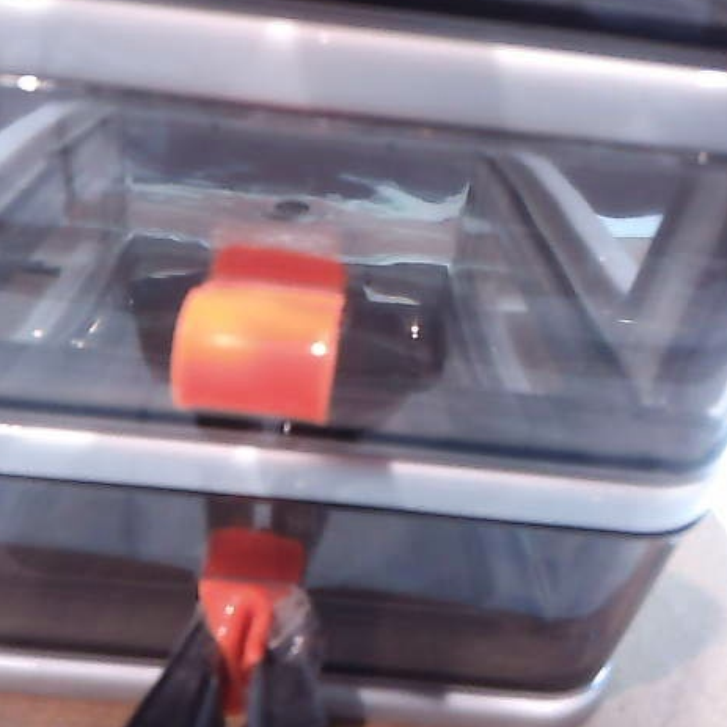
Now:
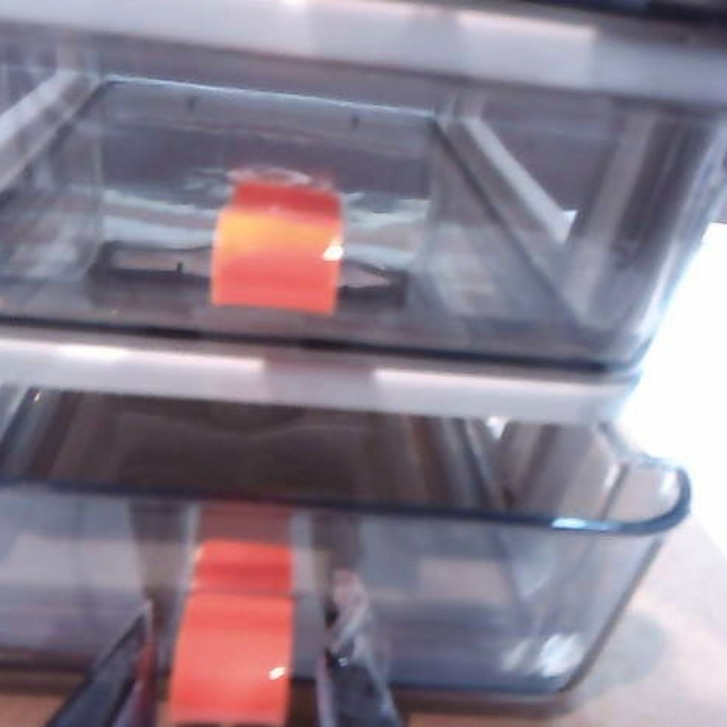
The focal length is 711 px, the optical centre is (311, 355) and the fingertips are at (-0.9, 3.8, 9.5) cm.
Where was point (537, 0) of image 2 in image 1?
[586, 27]
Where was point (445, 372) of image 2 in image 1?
[475, 470]
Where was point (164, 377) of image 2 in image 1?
[139, 465]
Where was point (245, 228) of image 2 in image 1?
[217, 313]
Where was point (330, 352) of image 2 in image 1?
[338, 442]
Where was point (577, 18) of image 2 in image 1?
[637, 47]
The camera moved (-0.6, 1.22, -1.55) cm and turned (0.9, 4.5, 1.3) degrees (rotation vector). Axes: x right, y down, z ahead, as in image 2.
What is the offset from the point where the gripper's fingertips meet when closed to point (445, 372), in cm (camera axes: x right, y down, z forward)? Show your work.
Same point in image 1: (475, 470)
Lens distortion: small
Corrected for the turn = (475, 470) rotated by (-0.9, -4.5, -1.3) degrees = (420, 477)
Parallax in y = 477 - 372 = 105 px
Pixels from centre = 477 - 355 = 122 px
Depth = (focal length · move down - pixels from centre · move ahead) / parallax = (711 · 1.22 - 122 · (-1.55)) / 105 = (867.42 - (-189.1)) / 105 = 1056.52 / 105 = 10.1 cm
Right of the camera = (x - centre x) · depth / focal length = (445 - 311) · 10.1 / 711 = 1.9 cm
Down from the camera = (y - centre y) · depth / focal length = (372 - 355) · 10.1 / 711 = 0.2 cm
From the fingertips = (right, down, depth) - fingertips = (1.9, 0.2, 10.1) - (-0.9, 3.8, 9.5) = (2.8, -3.6, 0.6) cm
If I closed now, would that point be between the fingertips? no
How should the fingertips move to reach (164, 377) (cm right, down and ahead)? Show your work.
Same point in image 1: (139, 465)
Lens distortion: small
Corrected for the turn = (139, 465) rotated by (-0.9, -4.5, -1.3) degrees = (81, 484)
Parallax in y = 484 - 377 = 107 px
Pixels from centre = 484 - 355 = 129 px
Depth = (focal length · move down - pixels from centre · move ahead) / parallax = (711 · 1.22 - 129 · (-1.55)) / 107 = (867.42 - (-199.95)) / 107 = 1067.37 / 107 = 10.0 cm
Right of the camera = (x - centre x) · depth / focal length = (164 - 311) · 10.0 / 711 = -2.1 cm
Down from the camera = (y - centre y) · depth / focal length = (377 - 355) · 10.0 / 711 = 0.3 cm
From the fingertips = (right, down, depth) - fingertips = (-2.1, 0.3, 10.0) - (-0.9, 3.8, 9.5) = (-1.2, -3.5, 0.5) cm
If I closed now, would that point be between the fingertips? no
